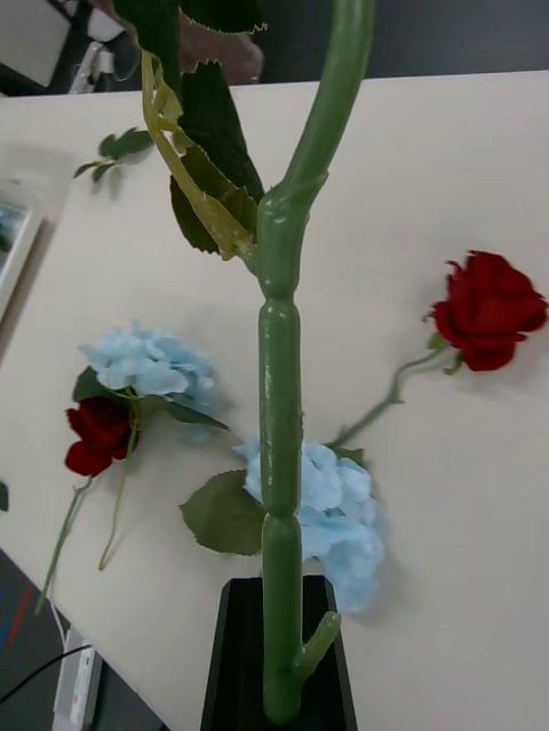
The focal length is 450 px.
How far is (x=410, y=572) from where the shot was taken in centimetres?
37.5

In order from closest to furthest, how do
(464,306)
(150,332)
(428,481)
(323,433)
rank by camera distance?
(464,306)
(428,481)
(323,433)
(150,332)

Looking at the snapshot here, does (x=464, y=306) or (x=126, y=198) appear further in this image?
(x=126, y=198)

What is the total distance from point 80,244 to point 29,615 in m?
1.642

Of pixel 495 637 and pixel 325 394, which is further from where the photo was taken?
pixel 325 394

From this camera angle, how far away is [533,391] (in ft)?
1.162

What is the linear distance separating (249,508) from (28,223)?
58.8 cm

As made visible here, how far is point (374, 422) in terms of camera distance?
414 millimetres

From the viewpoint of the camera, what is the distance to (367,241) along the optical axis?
1.476ft

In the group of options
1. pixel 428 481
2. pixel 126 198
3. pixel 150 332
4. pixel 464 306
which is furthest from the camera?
pixel 126 198

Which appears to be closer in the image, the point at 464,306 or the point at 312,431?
the point at 464,306

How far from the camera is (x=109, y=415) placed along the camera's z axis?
521 mm

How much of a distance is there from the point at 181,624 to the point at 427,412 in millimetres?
343

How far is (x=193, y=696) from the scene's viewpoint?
1.497 feet

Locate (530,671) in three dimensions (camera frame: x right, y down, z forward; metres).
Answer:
(0.190, 0.221, 0.323)

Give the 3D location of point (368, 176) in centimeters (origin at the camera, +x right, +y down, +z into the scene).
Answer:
(10.3, -19.7, 46.3)

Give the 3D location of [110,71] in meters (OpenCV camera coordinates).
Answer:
(-0.753, -1.410, 2.115)

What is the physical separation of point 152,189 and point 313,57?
3.978 ft

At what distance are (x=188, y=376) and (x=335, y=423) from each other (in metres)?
0.165

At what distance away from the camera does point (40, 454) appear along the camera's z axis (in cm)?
65.1

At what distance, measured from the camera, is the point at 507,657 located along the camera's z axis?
0.331m

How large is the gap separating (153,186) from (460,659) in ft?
2.105

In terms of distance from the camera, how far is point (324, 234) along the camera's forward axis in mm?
477
